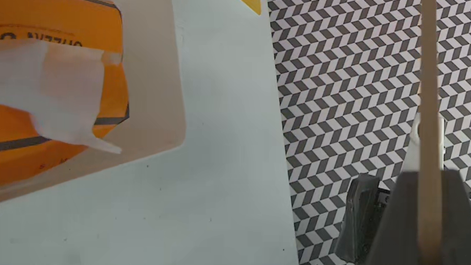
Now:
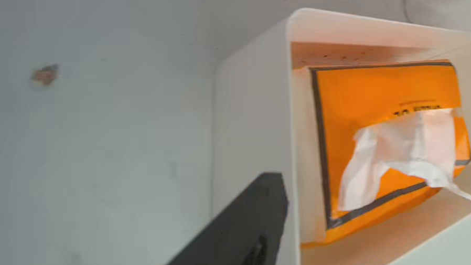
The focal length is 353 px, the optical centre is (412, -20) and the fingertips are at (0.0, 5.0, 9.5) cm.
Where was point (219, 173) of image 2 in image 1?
out of view
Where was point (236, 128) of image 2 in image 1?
out of view
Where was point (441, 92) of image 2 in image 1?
[89, 30]
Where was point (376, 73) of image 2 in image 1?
out of view
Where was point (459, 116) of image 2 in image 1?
[115, 63]
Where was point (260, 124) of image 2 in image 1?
out of view
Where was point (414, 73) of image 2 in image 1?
out of view
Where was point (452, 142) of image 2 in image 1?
[96, 92]
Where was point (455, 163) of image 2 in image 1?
[97, 118]
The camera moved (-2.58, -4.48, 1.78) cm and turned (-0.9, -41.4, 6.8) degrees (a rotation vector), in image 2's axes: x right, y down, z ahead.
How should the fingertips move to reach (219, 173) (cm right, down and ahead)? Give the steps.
Same point in image 1: out of view, so can't triangulate
Estimated depth ≈ 21.6 cm
Right of the camera ≈ -11.9 cm
Down from the camera ≈ 11.1 cm
Offset = (right, down, depth) - fingertips = (-11.9, 11.1, 21.6) - (0.0, 5.0, 9.5) = (-11.9, 6.1, 12.1) cm
Would closing now pinch that exact spot? no
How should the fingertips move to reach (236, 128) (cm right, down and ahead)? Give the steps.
Same point in image 1: out of view, so can't triangulate
Estimated depth ≈ 21.0 cm
Right of the camera ≈ -10.6 cm
Down from the camera ≈ 8.3 cm
Offset = (right, down, depth) - fingertips = (-10.6, 8.3, 21.0) - (0.0, 5.0, 9.5) = (-10.6, 3.3, 11.5) cm
Would closing now pinch that exact spot? no
